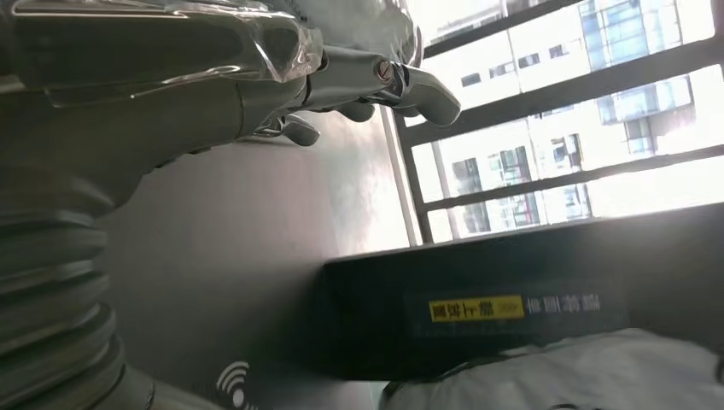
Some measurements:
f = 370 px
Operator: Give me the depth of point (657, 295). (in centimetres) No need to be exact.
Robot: Roughly 30 cm from the viewpoint.
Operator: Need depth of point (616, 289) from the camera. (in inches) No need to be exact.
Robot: Point (616, 289) sits about 12 in away.
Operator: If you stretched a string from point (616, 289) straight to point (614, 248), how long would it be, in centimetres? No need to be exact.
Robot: roughly 4 cm
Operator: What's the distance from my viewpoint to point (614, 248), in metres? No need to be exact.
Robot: Maybe 0.31 m.
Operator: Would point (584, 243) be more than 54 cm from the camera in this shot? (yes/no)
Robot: no
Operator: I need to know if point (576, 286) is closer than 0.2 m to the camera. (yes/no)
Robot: no
